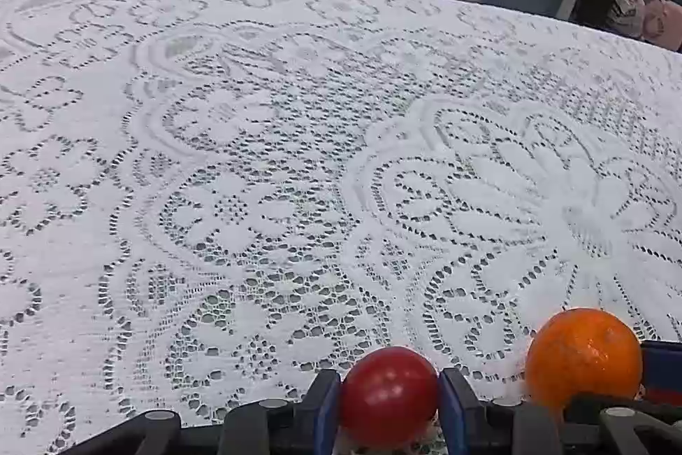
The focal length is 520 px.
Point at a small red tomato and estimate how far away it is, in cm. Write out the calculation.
Location: (390, 395)
Edge pixels: (388, 347), (388, 448)
Span in the image = 448 - 347 = 101 px
Actual span ≈ 3.0 cm
Distance = focal length · actual span / span in the image = 520 · 3.0 / 101 = 15.4 cm
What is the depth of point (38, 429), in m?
0.136
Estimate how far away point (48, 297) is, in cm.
16.8
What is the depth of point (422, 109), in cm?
31.2
